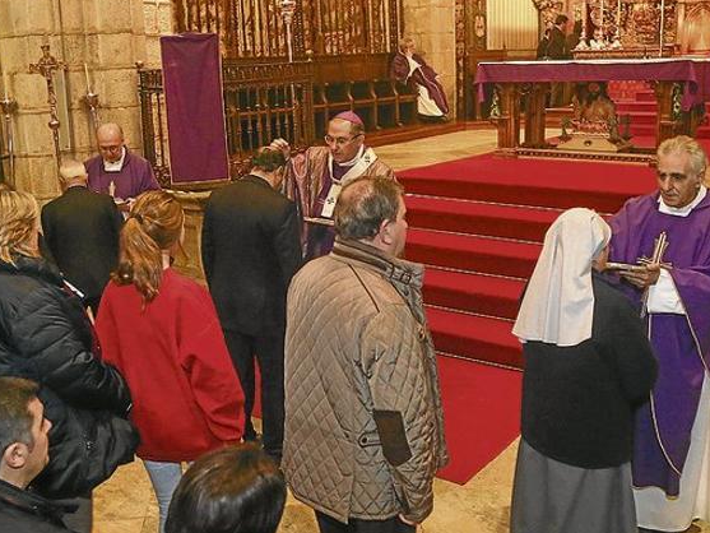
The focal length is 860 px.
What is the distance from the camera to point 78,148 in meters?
7.98

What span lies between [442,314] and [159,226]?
3761 millimetres

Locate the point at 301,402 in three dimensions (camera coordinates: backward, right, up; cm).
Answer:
(-282, -18, -44)

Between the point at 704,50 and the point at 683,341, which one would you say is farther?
the point at 704,50

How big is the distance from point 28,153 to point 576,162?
5.30 metres

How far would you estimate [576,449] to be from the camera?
9.44 feet

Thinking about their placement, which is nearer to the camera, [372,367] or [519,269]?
[372,367]

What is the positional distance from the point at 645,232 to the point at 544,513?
1.46 metres

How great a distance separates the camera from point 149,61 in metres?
8.90

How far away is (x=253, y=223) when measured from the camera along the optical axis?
172 inches

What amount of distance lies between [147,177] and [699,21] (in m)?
8.87

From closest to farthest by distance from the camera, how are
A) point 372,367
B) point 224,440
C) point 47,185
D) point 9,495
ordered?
point 9,495
point 372,367
point 224,440
point 47,185

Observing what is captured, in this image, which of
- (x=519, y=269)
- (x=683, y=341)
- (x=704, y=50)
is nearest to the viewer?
(x=683, y=341)

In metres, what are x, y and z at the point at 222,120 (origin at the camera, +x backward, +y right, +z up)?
(-7.87, -1.22, 1.34)

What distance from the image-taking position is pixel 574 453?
2888 millimetres

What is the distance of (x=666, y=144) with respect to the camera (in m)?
3.69

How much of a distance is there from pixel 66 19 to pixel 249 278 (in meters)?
4.58

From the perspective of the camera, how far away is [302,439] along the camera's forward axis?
285 cm

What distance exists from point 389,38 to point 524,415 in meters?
11.0

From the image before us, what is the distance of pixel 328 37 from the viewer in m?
12.1

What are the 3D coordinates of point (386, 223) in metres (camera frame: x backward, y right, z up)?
(-2.68, 0.10, 0.13)

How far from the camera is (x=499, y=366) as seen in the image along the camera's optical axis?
5860 mm

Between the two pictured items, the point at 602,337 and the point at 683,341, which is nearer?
the point at 602,337
